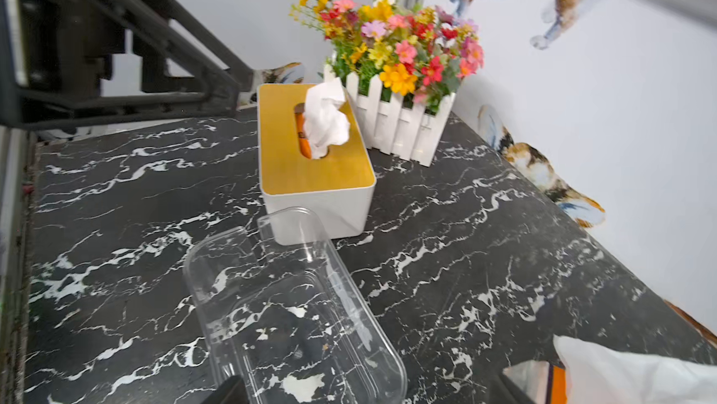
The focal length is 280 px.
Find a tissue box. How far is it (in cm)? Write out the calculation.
Pixel: (328, 186)
Edges: (259, 162), (369, 159)
Span in the image = sqrt((369 - 259)**2 + (162 - 159)**2) = 110 px
True span ~ 12.9 cm
Depth = focal length * true span / span in the image = 280 * 12.9 / 110 = 32.8 cm
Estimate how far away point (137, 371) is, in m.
0.27
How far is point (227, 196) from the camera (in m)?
0.41
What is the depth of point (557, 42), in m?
0.46
